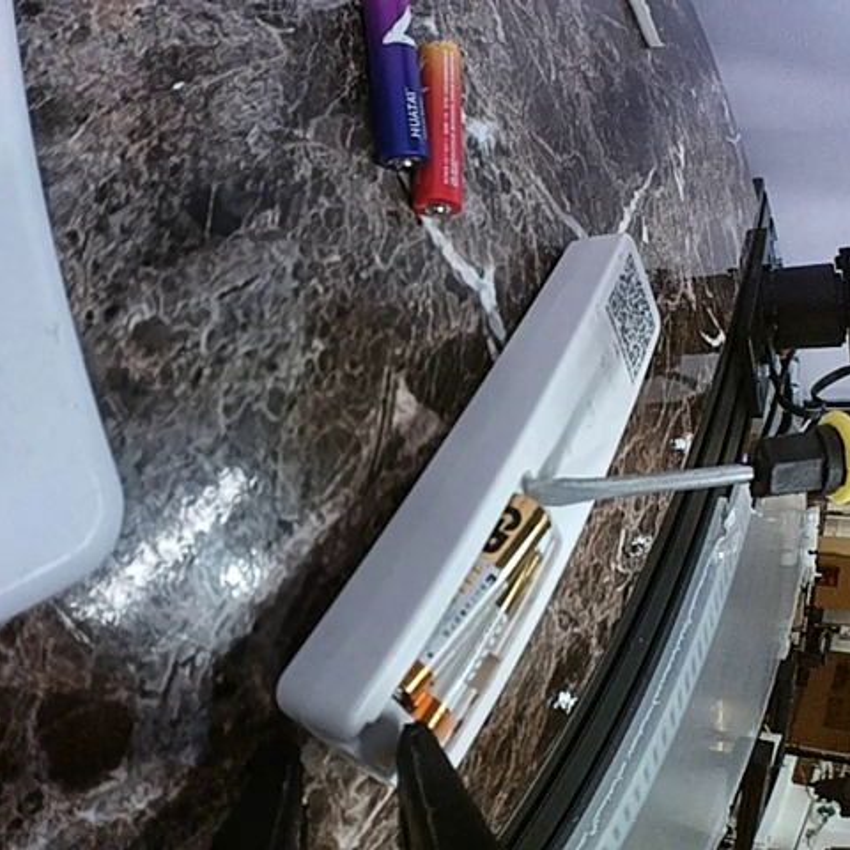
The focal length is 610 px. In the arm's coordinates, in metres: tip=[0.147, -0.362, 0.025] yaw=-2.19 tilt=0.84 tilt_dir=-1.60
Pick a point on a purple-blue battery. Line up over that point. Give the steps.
Purple-blue battery: at (392, 48)
Going straight down, the gripper lands at: (300, 721)
Gap right in the picture ≈ 0.018 m
Gap up in the picture ≈ 0.130 m
Picture right, in the arm's axes = (cos(yaw), sin(yaw)) = (cos(-2.19), sin(-2.19)) = (-0.580, -0.814)
Picture up, in the arm's axes = (-sin(yaw), cos(yaw)) = (0.814, -0.580)
Move = gap right × picture right + gap up × picture up = 0.018 × (-0.580, -0.814) + 0.130 × (0.814, -0.580) = (0.095, -0.090) m
Goal = tip + move = (0.147, -0.362) + (0.095, -0.090) = (0.242, -0.452) m
Distance to move = √(0.095² + (-0.090)²) = 0.131 m
Already lined up (within 0.02 m)? 0.131 ≥ 0.02, so no
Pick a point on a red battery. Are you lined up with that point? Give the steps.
Red battery: at (438, 185)
Going straight down, the gripper lands at: (300, 721)
Gap right in the picture ≈ 0.030 m
Gap up in the picture ≈ 0.102 m
Picture right, in the arm's axes = (cos(yaw), sin(yaw)) = (cos(-2.19), sin(-2.19)) = (-0.580, -0.814)
Picture up, in the arm's axes = (-sin(yaw), cos(yaw)) = (0.814, -0.580)
Move = gap right × picture right + gap up × picture up = 0.030 × (-0.580, -0.814) + 0.102 × (0.814, -0.580) = (0.066, -0.084) m
Goal = tip + move = (0.147, -0.362) + (0.066, -0.084) = (0.213, -0.446) m
Distance to move = √(0.066² + (-0.084)²) = 0.107 m
Lined up (within 0.02 m)? 0.107 ≥ 0.02, so no
